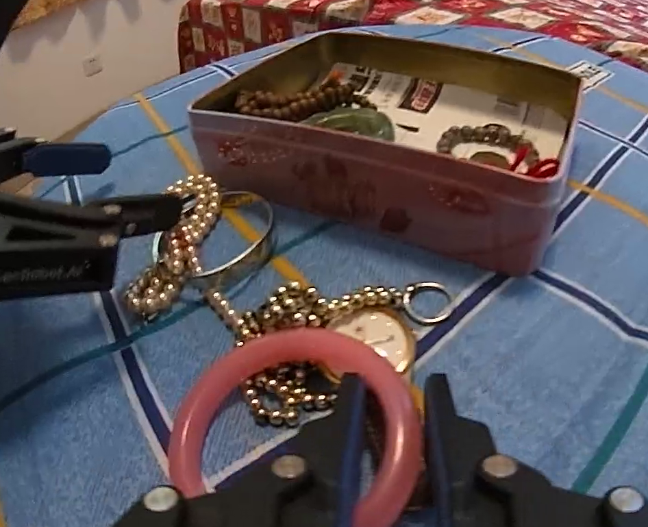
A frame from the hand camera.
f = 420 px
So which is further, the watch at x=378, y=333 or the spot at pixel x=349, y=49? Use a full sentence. Depth comparison of the watch at x=378, y=333 and the spot at pixel x=349, y=49: the farther is the spot at pixel x=349, y=49.
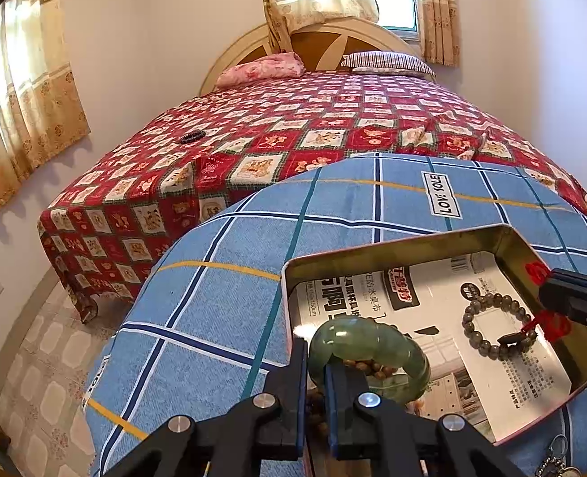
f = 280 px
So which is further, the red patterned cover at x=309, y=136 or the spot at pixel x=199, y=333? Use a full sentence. Depth comparison of the red patterned cover at x=309, y=136 and the spot at pixel x=199, y=333: the farther is the red patterned cover at x=309, y=136.
